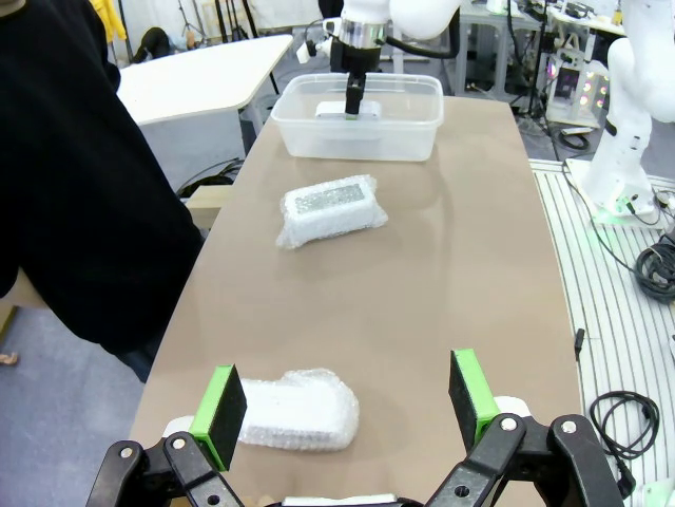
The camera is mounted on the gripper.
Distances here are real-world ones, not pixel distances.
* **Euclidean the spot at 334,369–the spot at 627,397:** 52 centimetres
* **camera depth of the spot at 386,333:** 51 centimetres
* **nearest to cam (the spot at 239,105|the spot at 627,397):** the spot at 627,397
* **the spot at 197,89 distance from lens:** 107 centimetres
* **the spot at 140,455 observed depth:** 8 centimetres
